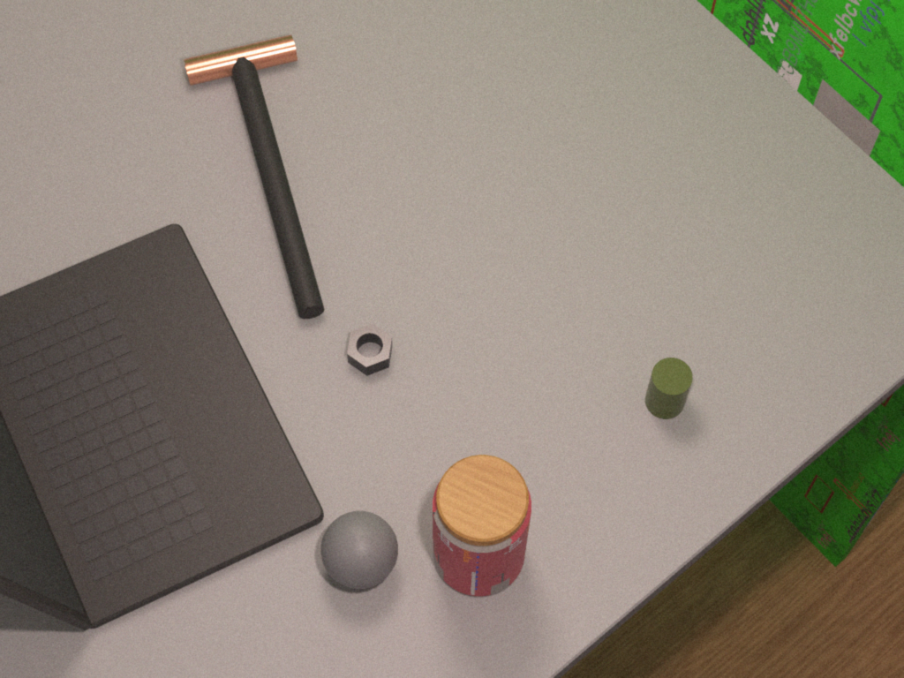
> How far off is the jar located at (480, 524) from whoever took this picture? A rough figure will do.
Approximately 1.4 m
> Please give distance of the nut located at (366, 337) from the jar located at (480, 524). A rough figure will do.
Approximately 0.3 m
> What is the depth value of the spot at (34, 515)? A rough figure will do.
Approximately 1.5 m
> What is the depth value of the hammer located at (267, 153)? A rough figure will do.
Approximately 1.7 m
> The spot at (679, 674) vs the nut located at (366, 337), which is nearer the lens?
The nut located at (366, 337)
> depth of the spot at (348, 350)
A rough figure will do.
Approximately 1.6 m
